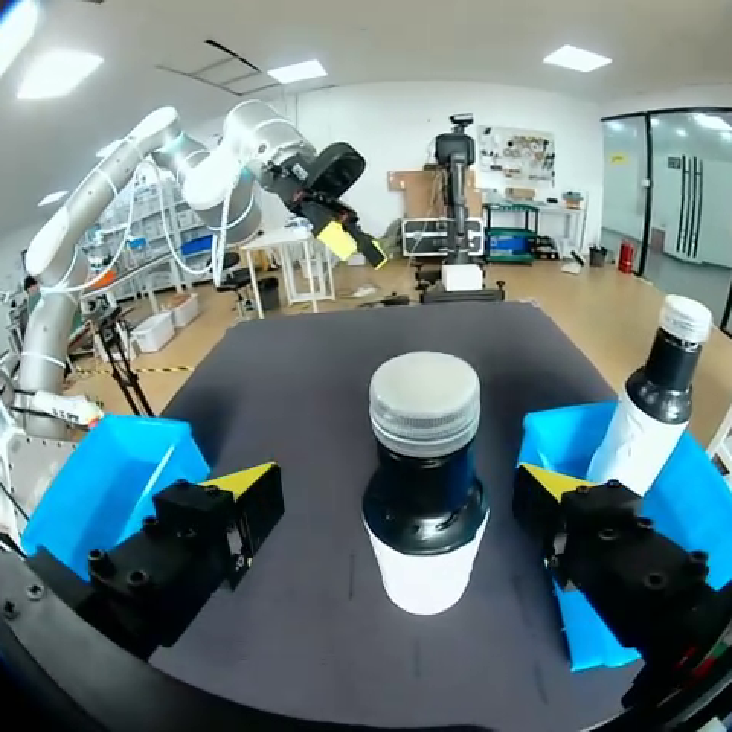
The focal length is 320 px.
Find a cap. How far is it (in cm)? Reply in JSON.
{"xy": [424, 395], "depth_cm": 10.5}
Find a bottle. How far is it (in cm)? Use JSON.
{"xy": [651, 415], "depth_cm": 17.7}
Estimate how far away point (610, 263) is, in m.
3.855
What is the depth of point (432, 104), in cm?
317.9
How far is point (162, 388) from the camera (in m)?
1.719
